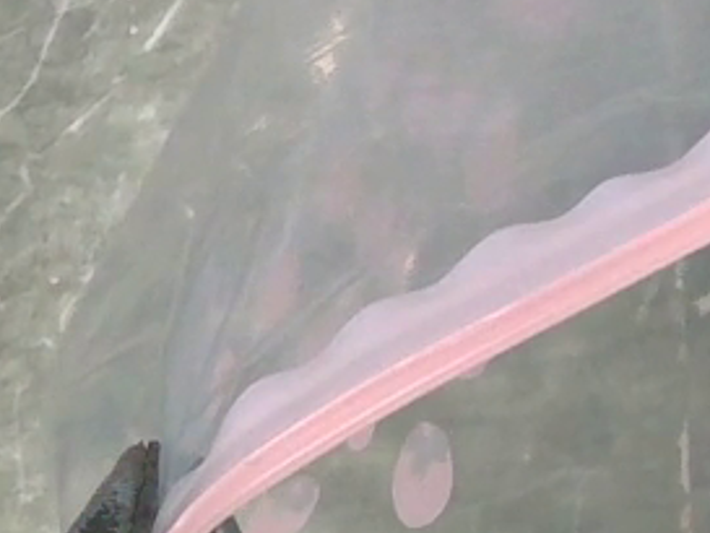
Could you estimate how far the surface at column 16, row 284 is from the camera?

about 437 millimetres

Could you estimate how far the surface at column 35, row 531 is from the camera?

about 412 millimetres

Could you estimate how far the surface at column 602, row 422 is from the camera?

about 377 millimetres

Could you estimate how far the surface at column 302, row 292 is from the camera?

about 397 millimetres

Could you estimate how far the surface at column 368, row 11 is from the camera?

about 419 millimetres

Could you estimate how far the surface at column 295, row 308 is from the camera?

about 397 millimetres

